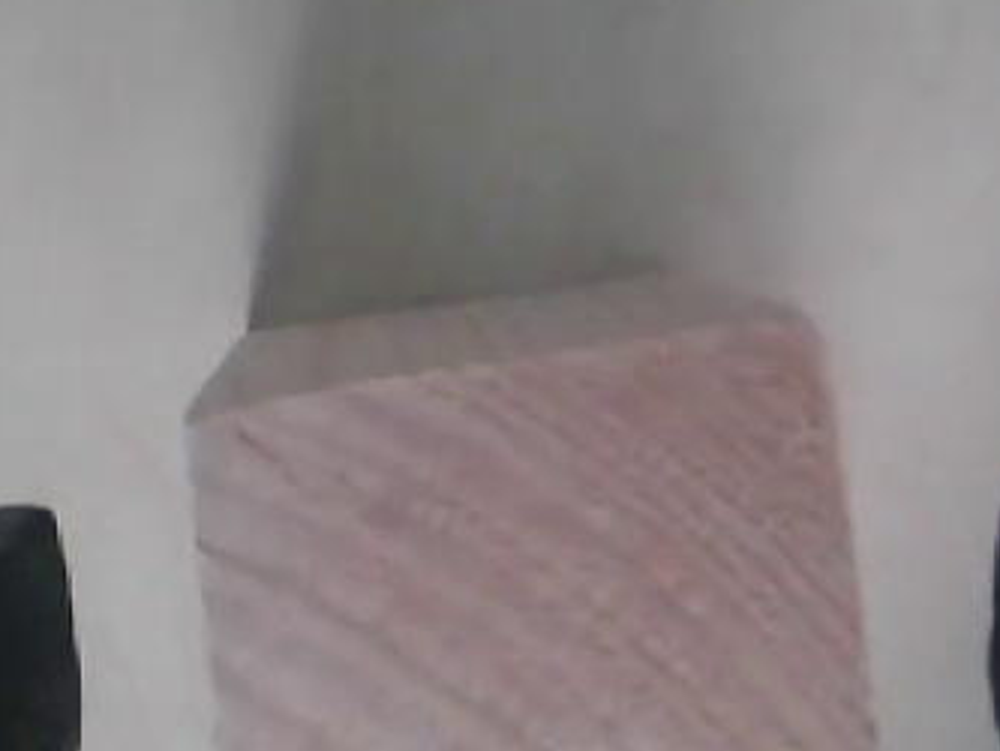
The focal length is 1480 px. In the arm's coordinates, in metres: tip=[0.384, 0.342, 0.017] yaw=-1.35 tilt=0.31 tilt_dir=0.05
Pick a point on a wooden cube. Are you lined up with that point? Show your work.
Wooden cube: at (530, 584)
Where the gripper would land: (529, 606)
Gap right in the picture ≈ -0.001 m
Gap up in the picture ≈ 0.006 m
Picture right, in the arm's axes = (cos(yaw), sin(yaw)) = (cos(-1.35), sin(-1.35)) = (0.219, -0.976)
Picture up, in the arm's axes = (-sin(yaw), cos(yaw)) = (0.976, 0.219)
Move = gap right × picture right + gap up × picture up = -0.001 × (0.219, -0.976) + 0.006 × (0.976, 0.219) = (0.006, 0.002) m
New position = tip + move = (0.384, 0.342) + (0.006, 0.002) = (0.390, 0.344) m
Distance to move = √(0.006² + 0.002²) = 0.006 m
Lined up (within 0.02 m)? 0.006 < 0.02, so yes
